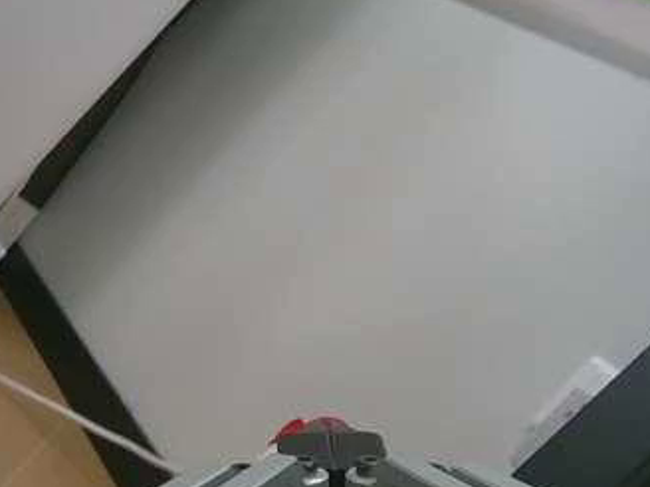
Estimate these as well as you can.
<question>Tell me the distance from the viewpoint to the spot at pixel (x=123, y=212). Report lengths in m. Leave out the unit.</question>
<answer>1.068</answer>
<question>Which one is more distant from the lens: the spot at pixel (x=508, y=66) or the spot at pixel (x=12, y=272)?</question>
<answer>spot at pixel (x=12, y=272)</answer>
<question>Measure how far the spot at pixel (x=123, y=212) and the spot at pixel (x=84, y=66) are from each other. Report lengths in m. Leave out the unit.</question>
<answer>0.292</answer>
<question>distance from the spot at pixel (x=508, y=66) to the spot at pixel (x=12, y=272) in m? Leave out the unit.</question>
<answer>0.742</answer>
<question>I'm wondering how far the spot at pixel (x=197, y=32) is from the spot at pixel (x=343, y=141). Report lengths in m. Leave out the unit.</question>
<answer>0.380</answer>
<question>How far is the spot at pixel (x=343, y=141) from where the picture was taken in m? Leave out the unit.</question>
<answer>0.939</answer>
